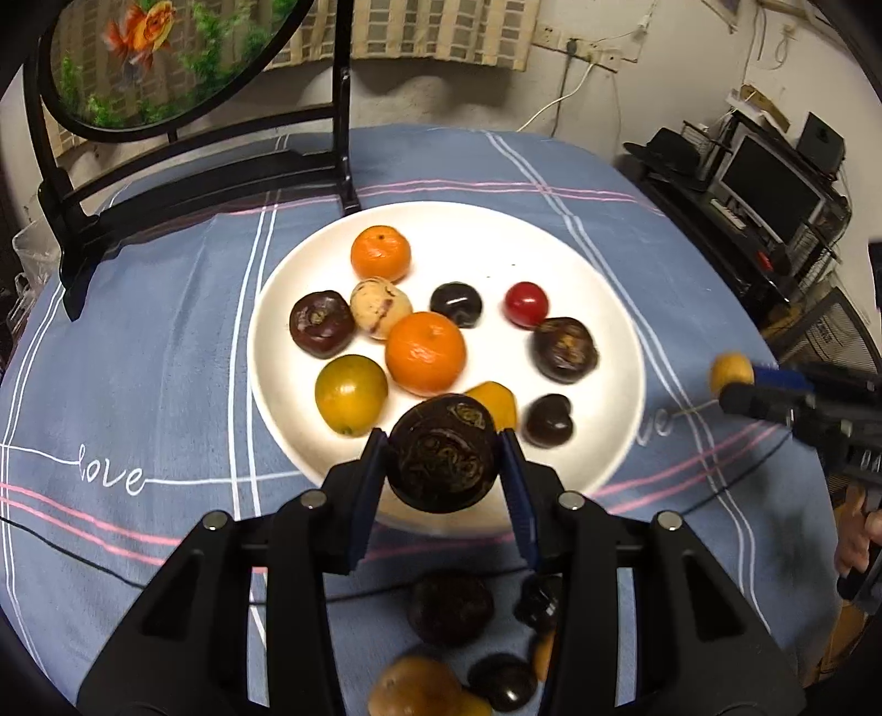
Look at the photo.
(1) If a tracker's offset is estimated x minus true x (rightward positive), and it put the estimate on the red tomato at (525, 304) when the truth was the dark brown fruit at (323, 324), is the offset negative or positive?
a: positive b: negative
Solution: a
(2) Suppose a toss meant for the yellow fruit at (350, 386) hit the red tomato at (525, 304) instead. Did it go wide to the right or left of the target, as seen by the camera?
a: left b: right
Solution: b
